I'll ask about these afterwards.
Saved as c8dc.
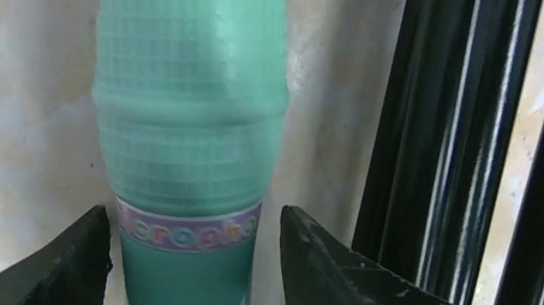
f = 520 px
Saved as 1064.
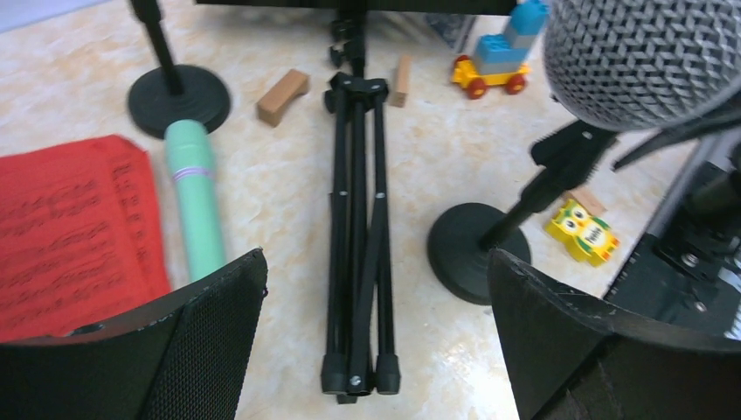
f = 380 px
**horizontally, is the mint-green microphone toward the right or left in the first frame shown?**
Left

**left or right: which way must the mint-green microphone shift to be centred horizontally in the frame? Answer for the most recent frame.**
Right

